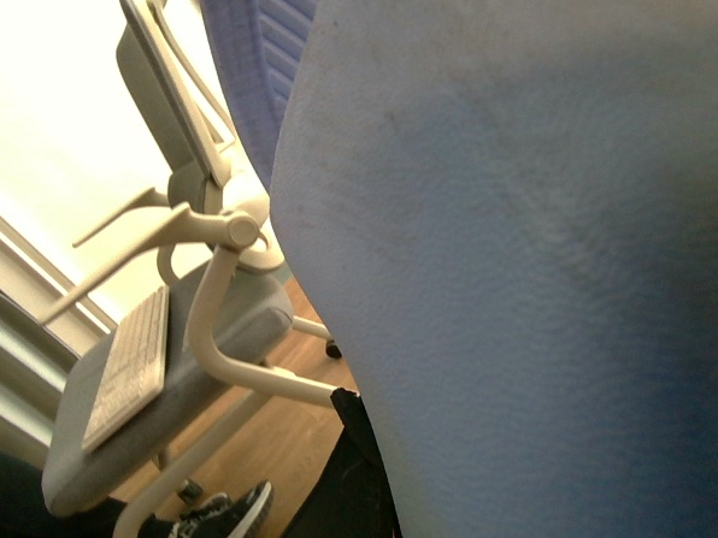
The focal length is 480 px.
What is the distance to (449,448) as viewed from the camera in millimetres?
68

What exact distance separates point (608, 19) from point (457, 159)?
26 mm

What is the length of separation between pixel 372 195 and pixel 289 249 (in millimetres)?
20

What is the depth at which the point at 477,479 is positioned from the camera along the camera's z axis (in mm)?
65

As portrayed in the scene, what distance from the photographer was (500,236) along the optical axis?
6.8 centimetres

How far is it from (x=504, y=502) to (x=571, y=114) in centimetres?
5.3

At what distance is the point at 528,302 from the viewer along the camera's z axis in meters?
0.065

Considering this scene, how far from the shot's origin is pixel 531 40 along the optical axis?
6.7 cm

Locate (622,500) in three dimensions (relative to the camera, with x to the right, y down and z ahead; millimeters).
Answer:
(32, 28, 58)

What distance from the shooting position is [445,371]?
0.228 feet

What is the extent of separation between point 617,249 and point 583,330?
11mm

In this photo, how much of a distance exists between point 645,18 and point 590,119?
1.4 cm

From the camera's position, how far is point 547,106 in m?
0.066

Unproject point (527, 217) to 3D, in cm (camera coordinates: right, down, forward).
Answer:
(2.3, -0.7, 6.6)

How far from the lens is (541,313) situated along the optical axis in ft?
0.209

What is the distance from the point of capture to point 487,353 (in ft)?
0.219

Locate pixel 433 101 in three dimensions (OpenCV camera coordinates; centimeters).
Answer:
(1.1, -2.5, 7.3)
